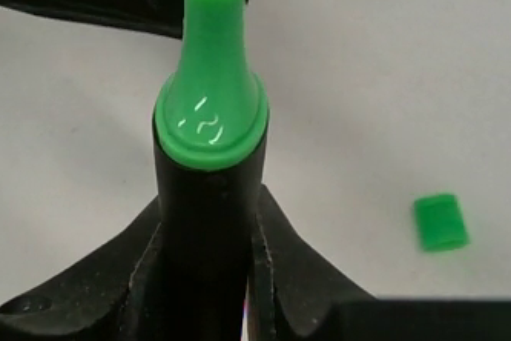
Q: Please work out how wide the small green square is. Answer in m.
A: 0.025
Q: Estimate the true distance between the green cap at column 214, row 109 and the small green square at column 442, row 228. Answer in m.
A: 0.296
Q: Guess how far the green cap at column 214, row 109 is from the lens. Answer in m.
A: 0.085
